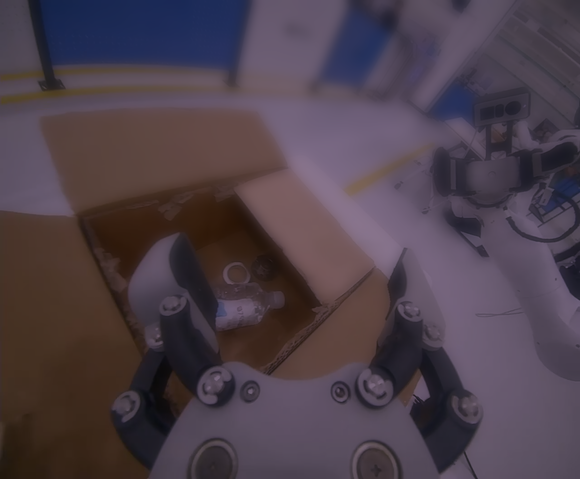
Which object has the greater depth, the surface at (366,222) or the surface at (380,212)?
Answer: My answer is the surface at (380,212).
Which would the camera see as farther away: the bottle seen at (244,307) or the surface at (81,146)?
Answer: I'd go with the bottle seen at (244,307).
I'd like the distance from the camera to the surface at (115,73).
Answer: Close to 1.53 meters.
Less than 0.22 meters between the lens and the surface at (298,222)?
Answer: no
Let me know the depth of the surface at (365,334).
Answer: Around 0.26 meters.
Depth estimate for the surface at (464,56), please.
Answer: 3.86 meters, roughly.
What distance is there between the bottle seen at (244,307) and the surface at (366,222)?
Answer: Somewhere around 0.49 meters.
